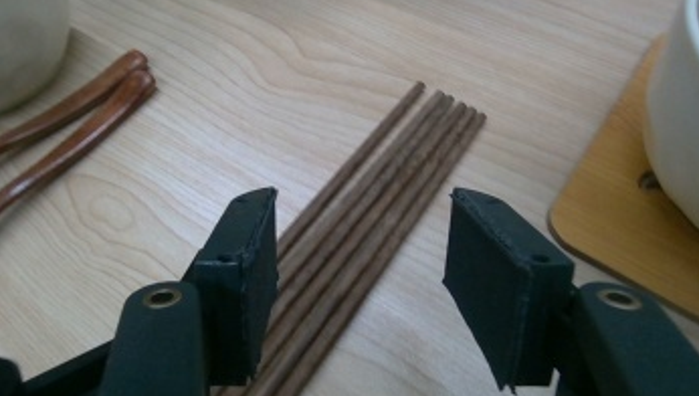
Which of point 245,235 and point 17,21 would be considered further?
point 17,21

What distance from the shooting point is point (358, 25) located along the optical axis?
236mm

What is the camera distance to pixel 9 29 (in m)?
0.18

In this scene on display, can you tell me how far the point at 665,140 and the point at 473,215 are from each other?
9.1cm

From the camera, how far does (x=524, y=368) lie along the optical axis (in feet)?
0.25

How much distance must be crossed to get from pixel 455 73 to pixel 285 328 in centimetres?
14.3

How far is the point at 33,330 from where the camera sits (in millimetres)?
156

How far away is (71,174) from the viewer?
19.2 cm

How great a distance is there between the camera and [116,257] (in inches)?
6.69

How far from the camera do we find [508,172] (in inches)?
7.23

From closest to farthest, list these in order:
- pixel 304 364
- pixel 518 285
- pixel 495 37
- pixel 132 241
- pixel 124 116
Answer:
1. pixel 518 285
2. pixel 304 364
3. pixel 132 241
4. pixel 124 116
5. pixel 495 37

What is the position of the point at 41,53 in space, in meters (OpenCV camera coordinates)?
(-0.148, -0.070, 0.201)

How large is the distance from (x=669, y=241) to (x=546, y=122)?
0.07m

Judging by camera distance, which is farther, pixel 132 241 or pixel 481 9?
pixel 481 9

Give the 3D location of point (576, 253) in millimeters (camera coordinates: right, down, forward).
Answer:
(82, 20, 163)

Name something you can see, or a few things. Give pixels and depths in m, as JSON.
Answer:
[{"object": "chopsticks", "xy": [374, 194], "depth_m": 0.176}]

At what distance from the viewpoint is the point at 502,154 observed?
0.19 metres
